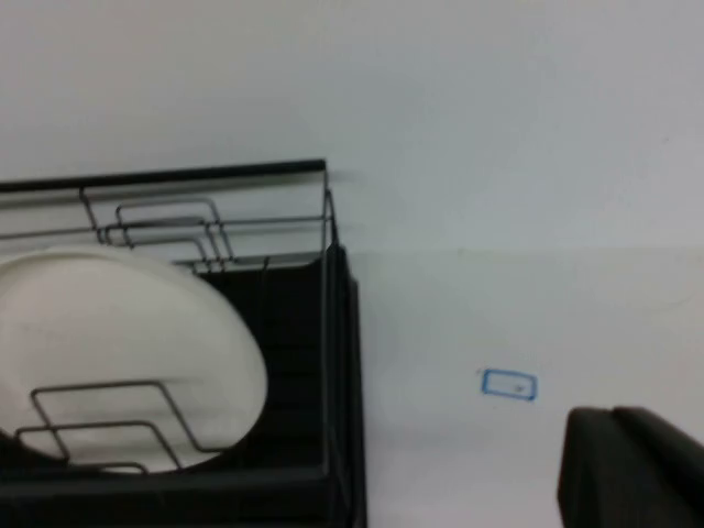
### Given the point at x=634, y=299 and the point at x=623, y=55, return the one closer to the camera.
the point at x=623, y=55

### What depth would a depth sensor at the camera report for the point at x=91, y=419? Round it.
38cm

### Judging from the image, how far is the point at x=591, y=350 from the point at x=634, y=299? Round it.
6cm

### i need the depth for the point at x=554, y=81
Round it.
46cm

### Distance of the point at x=591, y=350 from the lens? Round it.
50cm

### Distance of the point at x=425, y=403 from the lens? Round it.
48cm

### Checking: how far is the point at x=528, y=413 from my camera right now? Round it.
47cm

### What distance is there between the point at x=528, y=413 and the point at x=425, y=403? Round it.
7cm

